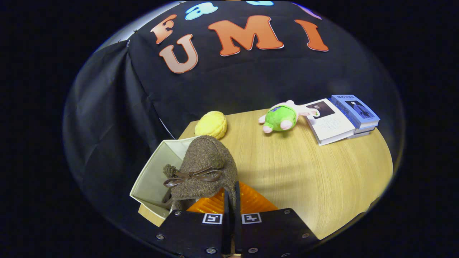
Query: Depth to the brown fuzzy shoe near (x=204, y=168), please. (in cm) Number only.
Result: 12.9
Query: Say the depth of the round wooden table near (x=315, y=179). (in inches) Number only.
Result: 10.1
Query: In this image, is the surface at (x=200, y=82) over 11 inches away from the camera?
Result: Yes
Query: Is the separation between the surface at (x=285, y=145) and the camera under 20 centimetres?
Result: No
